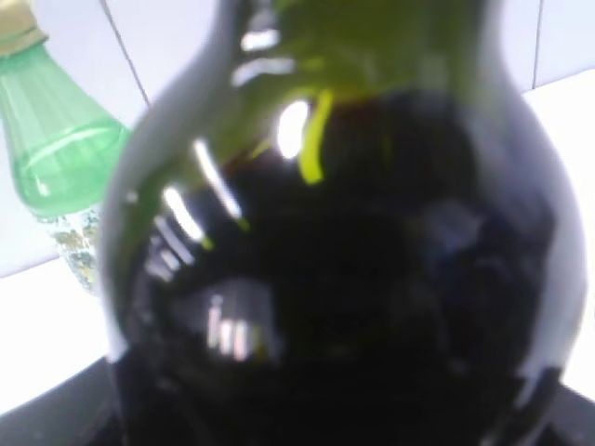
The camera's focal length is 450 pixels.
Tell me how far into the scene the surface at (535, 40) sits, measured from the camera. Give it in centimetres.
about 48.8 centimetres

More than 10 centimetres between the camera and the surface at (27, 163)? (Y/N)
Y

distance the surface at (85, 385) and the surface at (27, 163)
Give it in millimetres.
about 183 millimetres

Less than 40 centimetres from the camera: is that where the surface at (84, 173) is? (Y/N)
Y

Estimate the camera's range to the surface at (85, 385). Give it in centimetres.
about 7.7 centimetres

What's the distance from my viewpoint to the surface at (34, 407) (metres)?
about 0.071 metres

